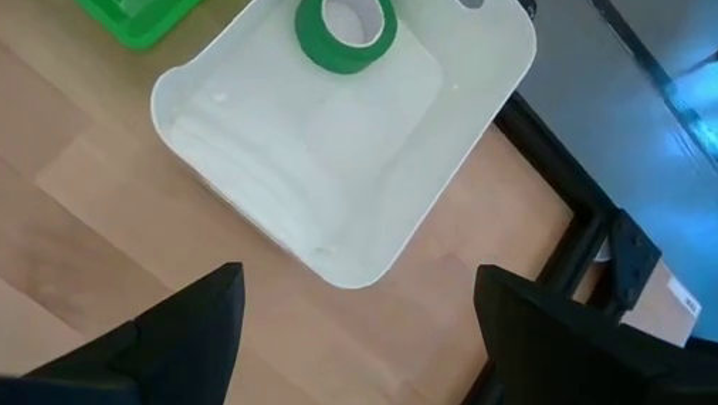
distance from camera to the spot at <161, 23> ... 21.2 cm
3D dist the white bin @ <433, 192> to the spot at <503, 398> ... 18.2 cm
camera range to the spot at <311, 203> ... 29.7 cm
